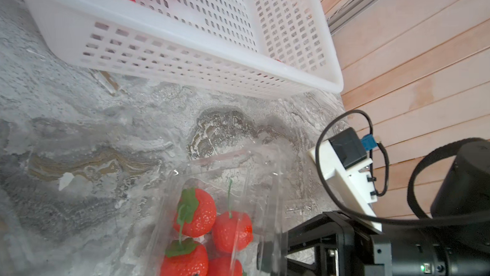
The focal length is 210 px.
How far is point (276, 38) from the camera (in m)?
0.335
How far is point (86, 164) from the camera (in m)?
0.162
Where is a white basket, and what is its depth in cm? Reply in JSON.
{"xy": [213, 16], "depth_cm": 29.4}
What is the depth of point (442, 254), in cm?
17.1
